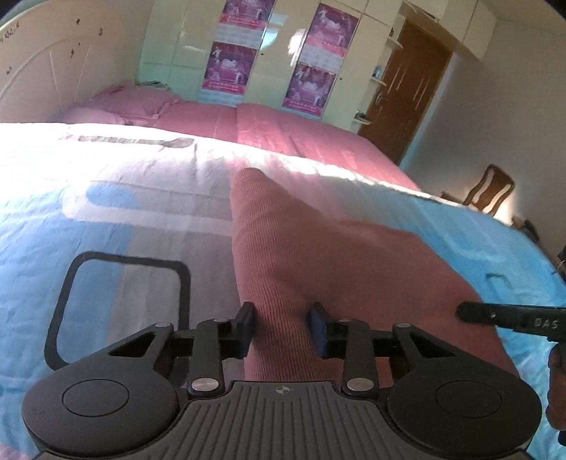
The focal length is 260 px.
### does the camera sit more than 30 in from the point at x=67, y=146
No

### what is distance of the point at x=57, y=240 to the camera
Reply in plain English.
From where the picture was taken, the point at x=57, y=240 is about 21.1 cm away.

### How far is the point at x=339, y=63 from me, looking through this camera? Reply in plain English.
The point at x=339, y=63 is at a depth of 203.9 cm.

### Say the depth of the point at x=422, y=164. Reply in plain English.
The z-distance from the camera to the point at x=422, y=164 is 302.4 cm.

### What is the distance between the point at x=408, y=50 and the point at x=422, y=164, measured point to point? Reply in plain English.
Measured point to point, the point at x=408, y=50 and the point at x=422, y=164 are 149.2 cm apart.

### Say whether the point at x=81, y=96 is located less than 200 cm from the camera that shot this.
Yes

